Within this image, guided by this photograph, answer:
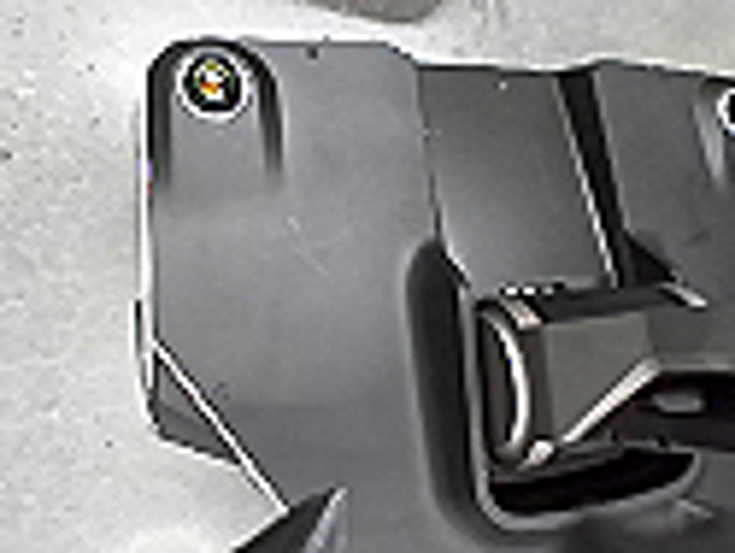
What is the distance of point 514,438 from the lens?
0.354 metres

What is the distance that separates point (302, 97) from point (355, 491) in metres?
0.316

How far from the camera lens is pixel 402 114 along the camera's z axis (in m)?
0.468

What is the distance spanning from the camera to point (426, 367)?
0.410 m

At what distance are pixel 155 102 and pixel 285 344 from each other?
21.0cm

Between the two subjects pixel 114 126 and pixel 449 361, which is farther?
pixel 114 126

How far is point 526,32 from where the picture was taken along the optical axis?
0.842 m

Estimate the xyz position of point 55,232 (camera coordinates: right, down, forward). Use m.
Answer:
(-0.372, -0.053, 0.679)

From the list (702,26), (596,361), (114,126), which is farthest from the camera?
(702,26)

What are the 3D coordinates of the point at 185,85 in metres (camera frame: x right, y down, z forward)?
(-0.138, -0.147, 0.424)

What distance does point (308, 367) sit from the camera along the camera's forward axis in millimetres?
405

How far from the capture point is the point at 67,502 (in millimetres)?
665

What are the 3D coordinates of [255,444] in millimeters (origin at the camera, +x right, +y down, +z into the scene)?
(-78, 119, 388)

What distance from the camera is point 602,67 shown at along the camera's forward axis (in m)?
0.536

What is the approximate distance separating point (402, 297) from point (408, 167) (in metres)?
0.115

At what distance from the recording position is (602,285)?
1.667ft

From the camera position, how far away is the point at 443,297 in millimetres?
406

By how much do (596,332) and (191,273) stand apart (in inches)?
11.34

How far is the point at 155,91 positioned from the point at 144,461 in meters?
0.463

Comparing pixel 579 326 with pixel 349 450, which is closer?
pixel 579 326

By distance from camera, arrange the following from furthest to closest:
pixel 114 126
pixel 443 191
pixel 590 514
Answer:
pixel 114 126 → pixel 443 191 → pixel 590 514

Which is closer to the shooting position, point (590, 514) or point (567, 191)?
point (590, 514)

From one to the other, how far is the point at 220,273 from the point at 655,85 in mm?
484
